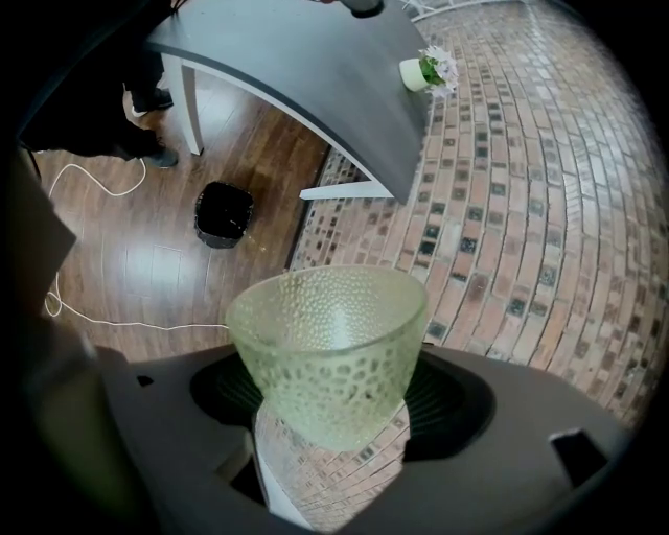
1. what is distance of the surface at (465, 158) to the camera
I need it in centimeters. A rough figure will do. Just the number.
38
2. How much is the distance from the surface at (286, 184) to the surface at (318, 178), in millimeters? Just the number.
232
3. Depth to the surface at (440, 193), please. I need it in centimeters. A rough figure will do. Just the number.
45
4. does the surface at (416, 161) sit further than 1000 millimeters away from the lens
No
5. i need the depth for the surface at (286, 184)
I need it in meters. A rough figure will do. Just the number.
0.96
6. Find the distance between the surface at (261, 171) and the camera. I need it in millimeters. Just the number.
843
